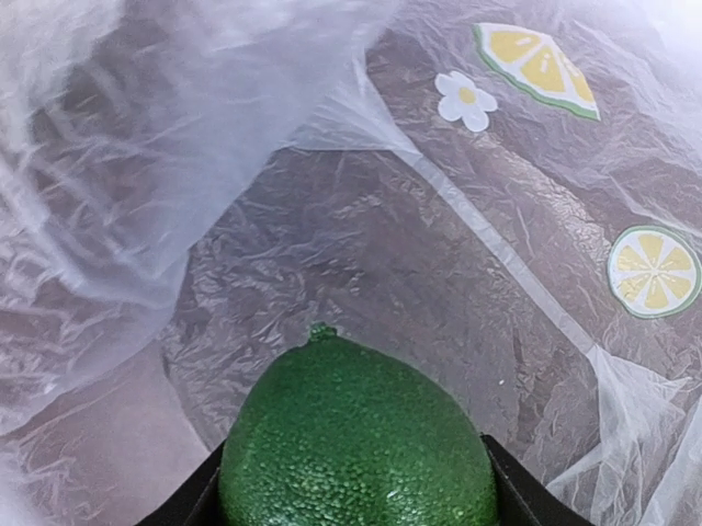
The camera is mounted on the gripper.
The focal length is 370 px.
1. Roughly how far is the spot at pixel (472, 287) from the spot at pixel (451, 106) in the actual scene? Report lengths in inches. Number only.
5.1
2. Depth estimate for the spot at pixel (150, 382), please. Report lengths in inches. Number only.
6.9
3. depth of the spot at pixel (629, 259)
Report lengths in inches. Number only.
8.3
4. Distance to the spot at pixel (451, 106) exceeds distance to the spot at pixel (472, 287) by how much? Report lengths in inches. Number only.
1.6
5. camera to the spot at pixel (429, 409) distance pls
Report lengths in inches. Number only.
2.8
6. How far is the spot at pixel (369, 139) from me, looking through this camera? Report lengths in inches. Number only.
9.0
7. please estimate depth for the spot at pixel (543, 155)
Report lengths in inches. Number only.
9.1
